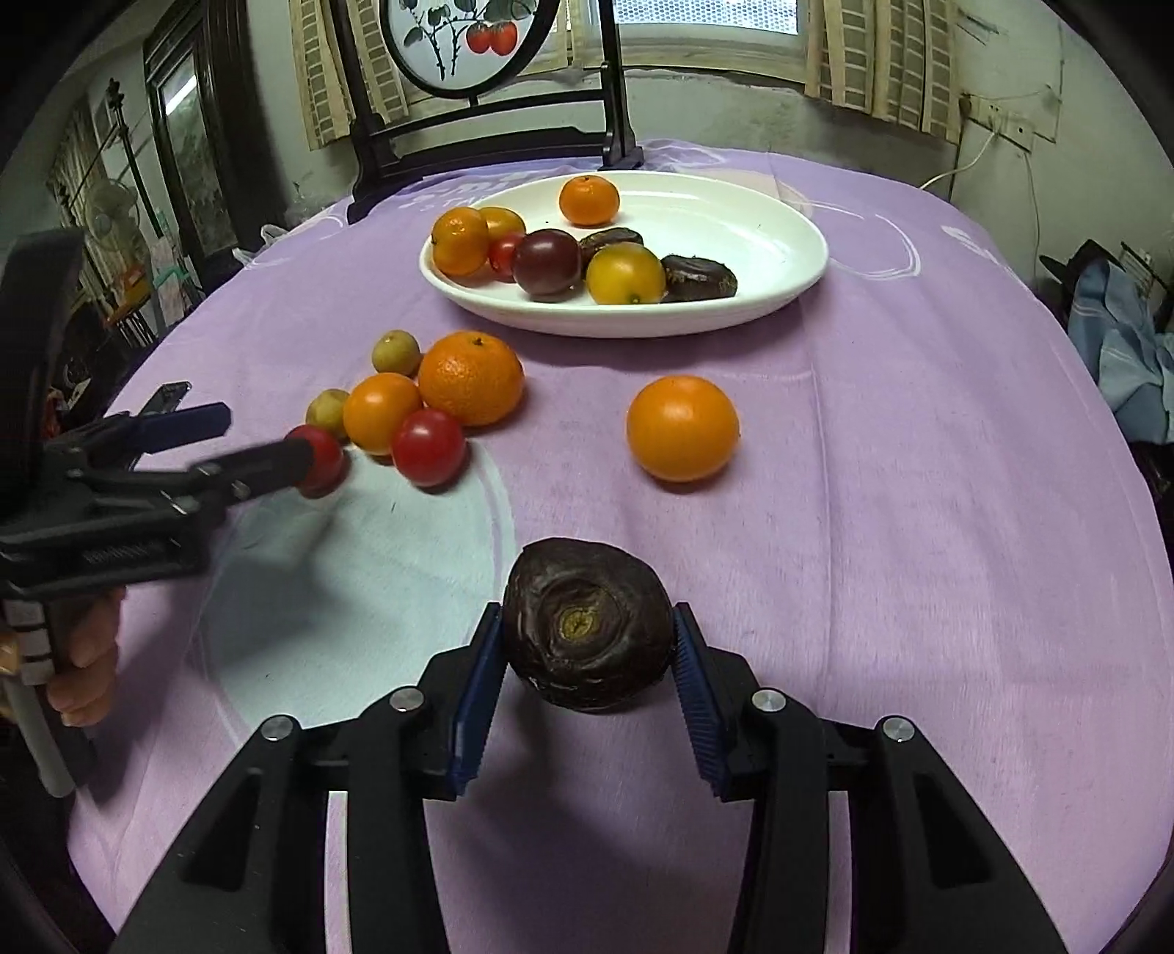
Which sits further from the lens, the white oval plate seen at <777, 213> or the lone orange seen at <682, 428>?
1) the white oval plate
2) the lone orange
1
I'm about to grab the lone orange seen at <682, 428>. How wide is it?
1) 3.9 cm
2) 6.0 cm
1
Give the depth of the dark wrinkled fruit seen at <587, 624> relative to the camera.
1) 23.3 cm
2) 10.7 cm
2
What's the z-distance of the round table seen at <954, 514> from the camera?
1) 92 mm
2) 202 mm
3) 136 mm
3
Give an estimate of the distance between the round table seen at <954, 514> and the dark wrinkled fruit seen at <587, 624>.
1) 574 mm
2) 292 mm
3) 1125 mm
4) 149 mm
4
